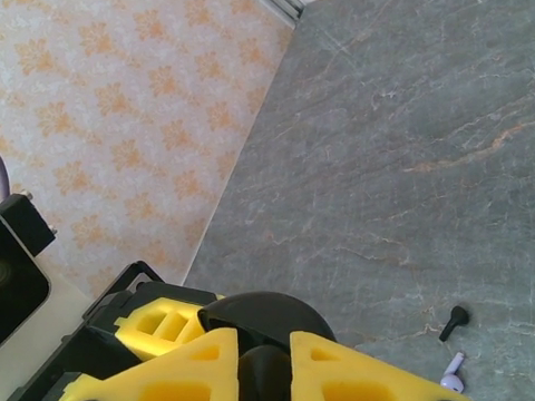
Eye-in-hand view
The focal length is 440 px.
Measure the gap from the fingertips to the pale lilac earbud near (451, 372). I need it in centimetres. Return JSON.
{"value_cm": 30.8}
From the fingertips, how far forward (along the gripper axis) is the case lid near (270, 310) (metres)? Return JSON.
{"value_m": 0.016}
